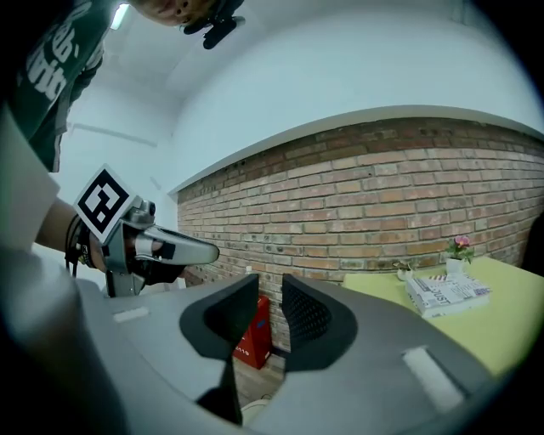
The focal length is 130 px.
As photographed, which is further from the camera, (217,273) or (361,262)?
(217,273)

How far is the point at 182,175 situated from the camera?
1.110 m

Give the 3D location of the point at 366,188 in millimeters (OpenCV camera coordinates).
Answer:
(416, -110, 487)

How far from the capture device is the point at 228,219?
91.7 cm

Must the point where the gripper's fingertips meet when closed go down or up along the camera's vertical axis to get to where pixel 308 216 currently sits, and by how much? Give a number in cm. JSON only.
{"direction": "up", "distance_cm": 3.7}

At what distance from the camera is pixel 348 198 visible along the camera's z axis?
529 mm

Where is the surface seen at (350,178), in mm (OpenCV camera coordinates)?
(357, -157, 523)

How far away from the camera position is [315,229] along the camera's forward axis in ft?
1.967

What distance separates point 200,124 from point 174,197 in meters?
1.011

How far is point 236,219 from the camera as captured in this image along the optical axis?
873mm

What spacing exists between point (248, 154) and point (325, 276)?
80.7cm

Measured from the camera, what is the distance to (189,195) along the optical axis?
1.270 metres

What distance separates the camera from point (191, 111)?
3.877 ft

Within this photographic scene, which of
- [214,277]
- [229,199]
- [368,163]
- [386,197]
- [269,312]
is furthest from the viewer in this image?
[214,277]

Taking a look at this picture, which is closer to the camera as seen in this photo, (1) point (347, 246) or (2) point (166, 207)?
(1) point (347, 246)

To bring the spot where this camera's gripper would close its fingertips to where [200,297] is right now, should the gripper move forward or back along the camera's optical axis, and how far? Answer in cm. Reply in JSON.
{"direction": "back", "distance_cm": 4.6}

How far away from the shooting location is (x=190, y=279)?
1.260 meters

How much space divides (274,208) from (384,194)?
0.552 metres

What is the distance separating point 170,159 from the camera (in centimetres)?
140.0

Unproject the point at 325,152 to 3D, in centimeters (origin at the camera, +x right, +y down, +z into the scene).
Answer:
(26.8, -30.4, 58.1)

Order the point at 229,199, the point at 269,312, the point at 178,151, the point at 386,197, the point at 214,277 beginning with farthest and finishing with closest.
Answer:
the point at 178,151
the point at 214,277
the point at 229,199
the point at 269,312
the point at 386,197

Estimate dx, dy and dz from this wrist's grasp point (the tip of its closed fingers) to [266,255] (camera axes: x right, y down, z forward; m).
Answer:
(-0.029, 0.198, 0.631)

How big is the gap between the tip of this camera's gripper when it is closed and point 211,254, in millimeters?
93

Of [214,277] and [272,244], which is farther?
[214,277]

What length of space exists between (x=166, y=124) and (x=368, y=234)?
103.68 inches

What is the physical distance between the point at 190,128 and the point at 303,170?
1.348 meters

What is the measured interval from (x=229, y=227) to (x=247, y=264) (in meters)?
0.297
